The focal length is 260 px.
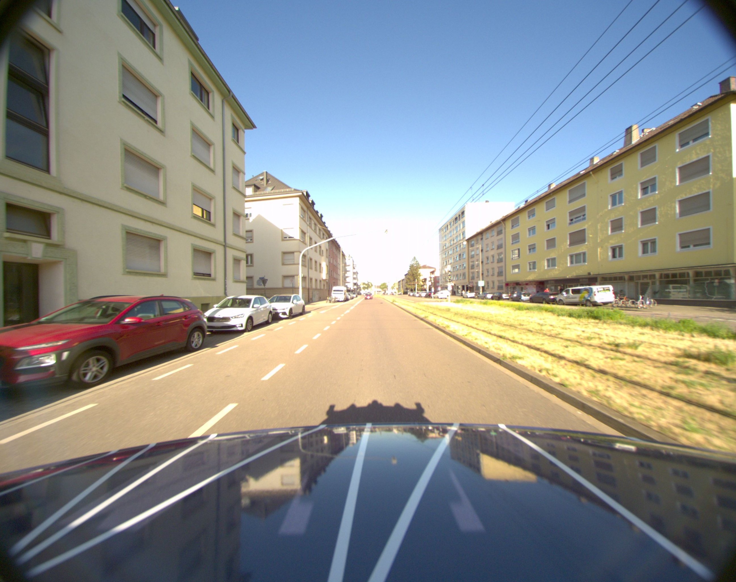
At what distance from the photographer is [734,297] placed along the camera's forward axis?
1842 cm

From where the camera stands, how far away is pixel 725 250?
1891cm

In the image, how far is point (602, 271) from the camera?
2902cm

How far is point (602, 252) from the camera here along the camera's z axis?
29.0 metres

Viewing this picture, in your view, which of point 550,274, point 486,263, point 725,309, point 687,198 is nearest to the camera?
point 725,309

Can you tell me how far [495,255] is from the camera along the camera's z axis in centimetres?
5388

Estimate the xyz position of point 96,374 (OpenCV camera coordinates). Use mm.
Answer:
(-4851, 1425, 4601)

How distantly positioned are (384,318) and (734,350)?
12.3 meters

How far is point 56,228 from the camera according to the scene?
7.43 metres

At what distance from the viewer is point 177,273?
12.1 meters

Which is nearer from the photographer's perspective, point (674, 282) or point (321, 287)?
point (674, 282)

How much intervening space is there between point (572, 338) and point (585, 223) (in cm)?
3214

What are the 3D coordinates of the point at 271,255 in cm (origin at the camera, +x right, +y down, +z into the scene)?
(-1273, -494, 3372)

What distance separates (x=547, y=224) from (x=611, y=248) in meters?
11.4

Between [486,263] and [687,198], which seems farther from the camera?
[486,263]

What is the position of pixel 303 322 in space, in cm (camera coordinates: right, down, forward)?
(-374, 160, 1458)

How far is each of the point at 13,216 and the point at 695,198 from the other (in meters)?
38.4

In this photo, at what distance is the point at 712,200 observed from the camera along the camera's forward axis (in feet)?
64.1

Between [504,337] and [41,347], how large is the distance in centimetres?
1048

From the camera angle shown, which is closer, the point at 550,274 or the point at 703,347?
the point at 703,347

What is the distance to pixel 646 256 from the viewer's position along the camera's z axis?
24.3m

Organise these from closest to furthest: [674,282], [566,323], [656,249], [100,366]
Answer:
[100,366] < [566,323] < [656,249] < [674,282]

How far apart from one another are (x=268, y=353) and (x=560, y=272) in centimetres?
4081
